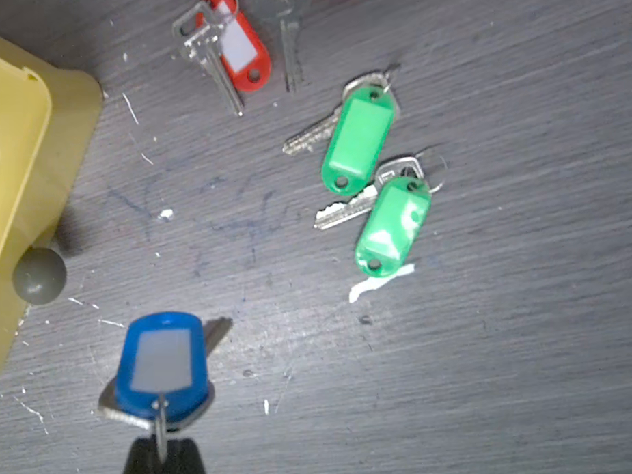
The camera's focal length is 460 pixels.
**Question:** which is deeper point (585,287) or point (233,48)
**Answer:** point (585,287)

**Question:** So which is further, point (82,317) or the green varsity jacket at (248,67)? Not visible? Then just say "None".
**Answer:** None

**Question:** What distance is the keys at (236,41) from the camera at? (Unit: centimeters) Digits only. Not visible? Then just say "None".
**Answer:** 21.3

